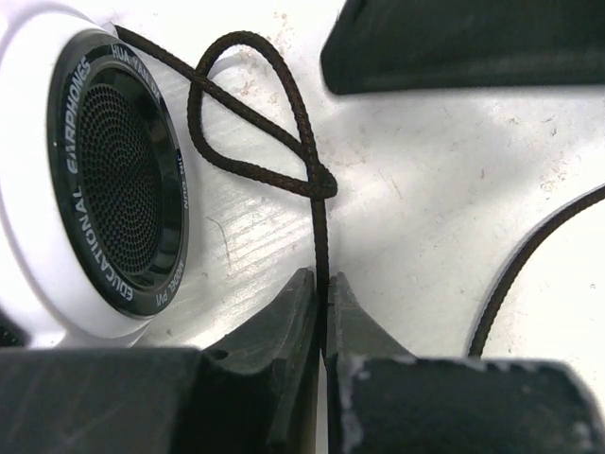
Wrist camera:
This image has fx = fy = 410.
depth to pixel <318, 113> = 159 mm
real distance pixel <501, 396> to pixel <318, 113> = 141 mm
sensor-to-pixel <491, 86> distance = 80 mm
pixel <285, 130> distance from viewpoint = 157 mm
pixel <482, 103> depth from viewpoint = 161 mm
